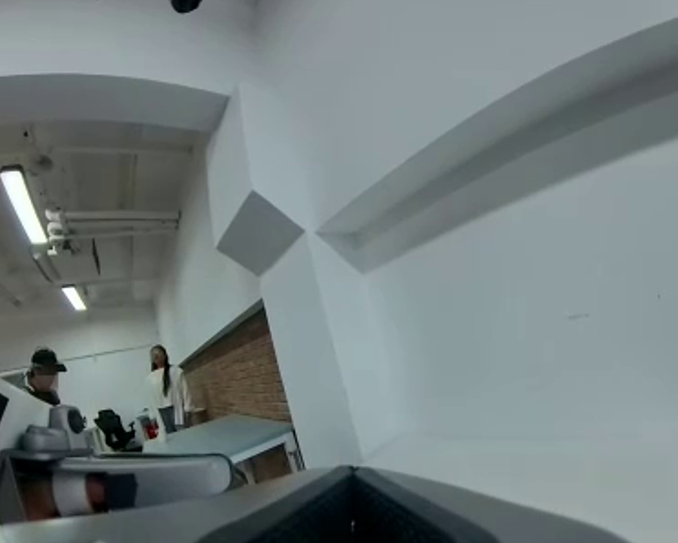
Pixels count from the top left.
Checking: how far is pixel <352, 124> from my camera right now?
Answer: 76 cm
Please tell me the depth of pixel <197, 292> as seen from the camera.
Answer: 226 cm
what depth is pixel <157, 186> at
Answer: 274 cm
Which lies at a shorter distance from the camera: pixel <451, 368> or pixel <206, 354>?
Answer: pixel <451, 368>
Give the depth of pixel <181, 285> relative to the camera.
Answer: 281 cm
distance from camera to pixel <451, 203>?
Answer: 71 cm
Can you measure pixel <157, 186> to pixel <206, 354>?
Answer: 189 cm
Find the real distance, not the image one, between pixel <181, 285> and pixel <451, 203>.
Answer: 292 cm
